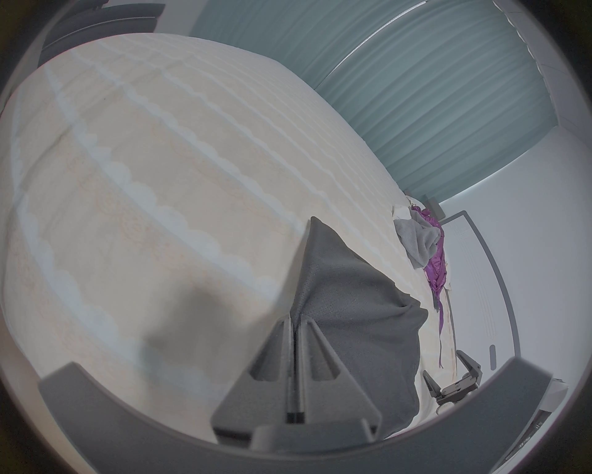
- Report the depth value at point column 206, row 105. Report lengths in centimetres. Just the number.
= 15.2
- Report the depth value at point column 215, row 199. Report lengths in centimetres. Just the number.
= 11.9
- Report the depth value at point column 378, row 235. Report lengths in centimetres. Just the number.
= 31.0
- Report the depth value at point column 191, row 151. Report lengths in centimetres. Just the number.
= 11.9
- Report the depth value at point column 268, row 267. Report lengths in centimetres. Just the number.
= 12.6
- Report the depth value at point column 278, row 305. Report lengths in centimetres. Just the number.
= 11.7
